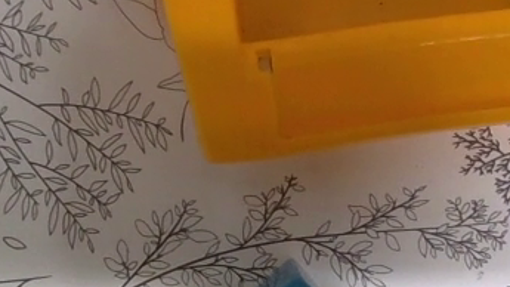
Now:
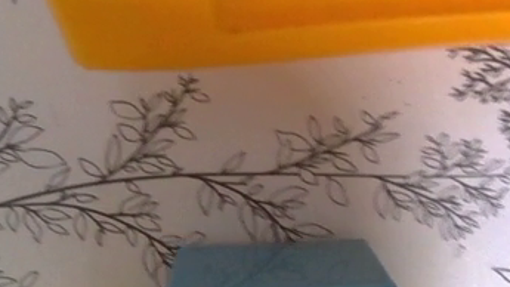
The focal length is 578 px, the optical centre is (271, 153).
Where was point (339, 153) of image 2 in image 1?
[390, 216]
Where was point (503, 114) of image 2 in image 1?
[496, 181]
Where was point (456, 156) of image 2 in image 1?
[468, 211]
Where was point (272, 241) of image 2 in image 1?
[353, 279]
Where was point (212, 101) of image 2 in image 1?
[306, 190]
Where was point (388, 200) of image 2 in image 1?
[427, 245]
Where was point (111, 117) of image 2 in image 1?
[244, 206]
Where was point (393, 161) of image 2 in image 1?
[427, 218]
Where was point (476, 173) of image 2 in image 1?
[484, 221]
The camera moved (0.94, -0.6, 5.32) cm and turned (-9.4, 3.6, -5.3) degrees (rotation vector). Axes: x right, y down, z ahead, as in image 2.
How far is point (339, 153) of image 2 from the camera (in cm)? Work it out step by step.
Match in image 1: (390, 216)
Lens distortion: small
Corrected for the turn = (390, 216) rotated by (9.4, -3.6, 5.3) degrees = (350, 130)
Parallax in y = 130 - 153 = -23 px
Pixels from centre = 130 - 153 = -23 px
Depth = (focal length × move down - pixels from centre × move ahead) / parallax = (578 × (-0.6) - (-23) × 5.32) / (-23) = (-346.8 - (-122.36)) / (-23) = -224.44 / (-23) = 9.8 cm
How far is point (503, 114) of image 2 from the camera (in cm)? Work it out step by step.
Match in image 1: (496, 181)
Lens distortion: small
Corrected for the turn = (496, 181) rotated by (9.4, -3.6, 5.3) degrees = (457, 105)
Parallax in x = 457 - 503 = -46 px
Pixels from centre = 457 - 271 = 186 px
Depth = (focal length × move right - pixels from centre × move ahead) / parallax = (578 × 0.94 - 186 × 5.32) / (-46) = (543.32 - 989.52) / (-46) = -446.2 / (-46) = 9.7 cm
